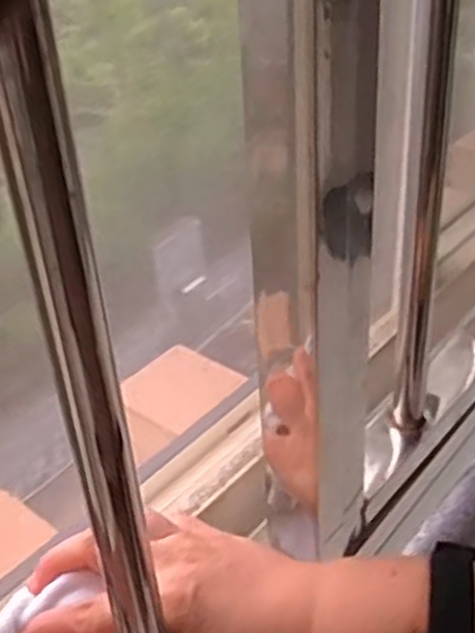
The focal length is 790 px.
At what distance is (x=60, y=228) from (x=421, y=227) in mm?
278

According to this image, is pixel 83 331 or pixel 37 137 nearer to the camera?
pixel 37 137

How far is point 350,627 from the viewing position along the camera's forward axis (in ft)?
1.240

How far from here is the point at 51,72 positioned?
0.213 m

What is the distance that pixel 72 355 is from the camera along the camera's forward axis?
26.6cm

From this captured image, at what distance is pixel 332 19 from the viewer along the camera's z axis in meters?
0.270

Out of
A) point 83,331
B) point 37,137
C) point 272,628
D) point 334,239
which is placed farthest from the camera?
point 272,628

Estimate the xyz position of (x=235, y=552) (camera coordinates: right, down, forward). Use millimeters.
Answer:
(-1, 123, 426)

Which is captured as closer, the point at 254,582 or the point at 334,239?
the point at 334,239

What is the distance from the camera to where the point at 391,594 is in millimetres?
381

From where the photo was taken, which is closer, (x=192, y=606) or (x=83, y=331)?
(x=83, y=331)

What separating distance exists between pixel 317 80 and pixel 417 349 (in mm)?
267

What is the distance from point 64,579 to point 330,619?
0.458ft

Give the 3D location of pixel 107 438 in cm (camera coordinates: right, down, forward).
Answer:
(-4.7, 4.4, 29.1)

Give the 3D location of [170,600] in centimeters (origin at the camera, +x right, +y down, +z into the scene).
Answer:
(-3.2, 13.5, 39.0)

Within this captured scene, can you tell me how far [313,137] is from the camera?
30.0 cm

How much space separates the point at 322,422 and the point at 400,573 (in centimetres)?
8.0

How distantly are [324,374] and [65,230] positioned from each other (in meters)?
0.184

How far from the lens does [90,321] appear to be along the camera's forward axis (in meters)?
0.262

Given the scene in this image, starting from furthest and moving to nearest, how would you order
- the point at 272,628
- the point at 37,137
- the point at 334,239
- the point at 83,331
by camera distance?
the point at 272,628
the point at 334,239
the point at 83,331
the point at 37,137

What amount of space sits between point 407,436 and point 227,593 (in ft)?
0.677

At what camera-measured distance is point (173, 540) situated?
422mm

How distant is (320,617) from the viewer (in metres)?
0.382
